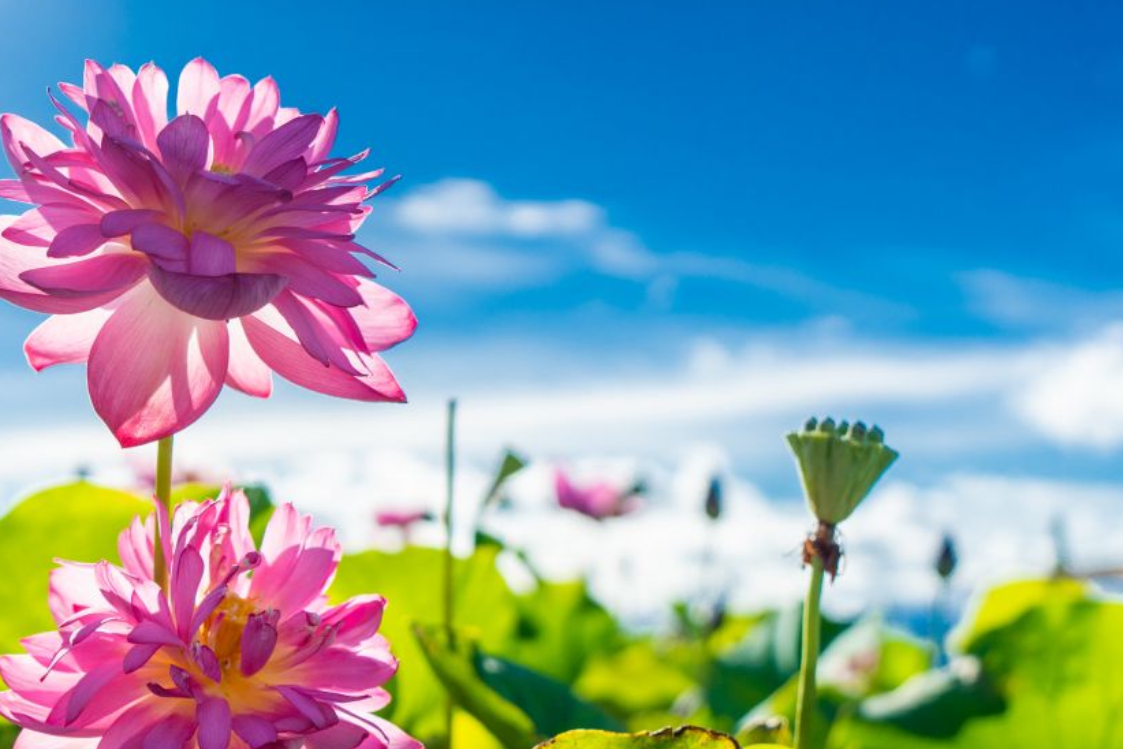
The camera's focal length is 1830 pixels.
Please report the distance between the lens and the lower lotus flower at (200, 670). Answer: 0.781 metres
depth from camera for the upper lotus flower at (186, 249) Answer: 0.779 metres
